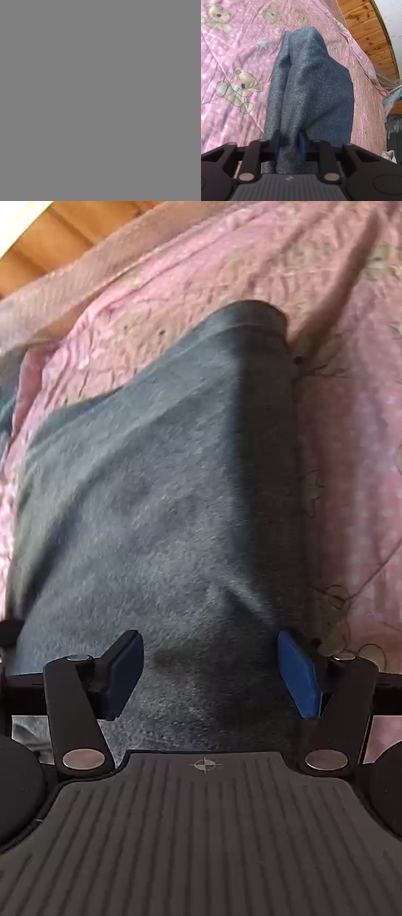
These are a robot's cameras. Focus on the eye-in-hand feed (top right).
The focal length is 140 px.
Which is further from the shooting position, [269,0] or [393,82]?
[393,82]

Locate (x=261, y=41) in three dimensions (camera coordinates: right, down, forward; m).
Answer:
(-0.065, -0.096, 0.215)

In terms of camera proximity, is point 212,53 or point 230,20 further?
point 230,20

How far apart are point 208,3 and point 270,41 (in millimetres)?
129

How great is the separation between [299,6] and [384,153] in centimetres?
91.3

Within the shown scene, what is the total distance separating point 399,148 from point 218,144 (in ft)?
7.783

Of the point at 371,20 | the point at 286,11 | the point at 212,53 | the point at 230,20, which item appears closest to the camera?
the point at 212,53

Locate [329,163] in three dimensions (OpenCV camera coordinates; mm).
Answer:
(16, 34, 71)

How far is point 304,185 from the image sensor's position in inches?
2.15

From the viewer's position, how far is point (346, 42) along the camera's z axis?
0.635 meters

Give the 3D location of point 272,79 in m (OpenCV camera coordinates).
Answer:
(-0.040, -0.029, 0.194)

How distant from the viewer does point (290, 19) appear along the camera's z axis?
30.6 centimetres

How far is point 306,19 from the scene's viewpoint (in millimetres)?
371

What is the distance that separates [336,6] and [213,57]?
1.744ft

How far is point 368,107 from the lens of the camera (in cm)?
66.1

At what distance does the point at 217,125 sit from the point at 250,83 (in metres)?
0.073

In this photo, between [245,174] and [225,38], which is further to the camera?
[225,38]

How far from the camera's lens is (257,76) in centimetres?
19.5

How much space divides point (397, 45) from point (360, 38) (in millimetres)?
263

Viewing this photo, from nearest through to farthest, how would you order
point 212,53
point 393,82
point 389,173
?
1. point 389,173
2. point 212,53
3. point 393,82

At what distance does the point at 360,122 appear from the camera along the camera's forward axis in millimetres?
510

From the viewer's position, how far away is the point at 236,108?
6.27 inches

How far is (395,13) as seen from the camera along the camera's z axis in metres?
0.485
